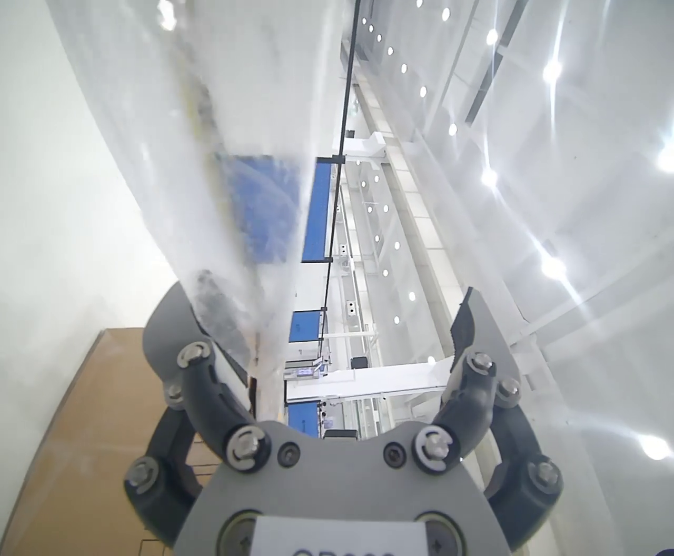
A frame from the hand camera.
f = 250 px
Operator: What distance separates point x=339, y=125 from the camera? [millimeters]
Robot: 2026 mm
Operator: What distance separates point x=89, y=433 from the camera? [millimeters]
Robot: 194 mm
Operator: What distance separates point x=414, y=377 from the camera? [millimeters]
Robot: 7381 mm
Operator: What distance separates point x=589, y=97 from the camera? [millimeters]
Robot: 3156 mm
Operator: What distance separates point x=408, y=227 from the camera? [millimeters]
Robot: 9245 mm
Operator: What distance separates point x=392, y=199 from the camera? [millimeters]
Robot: 9565 mm
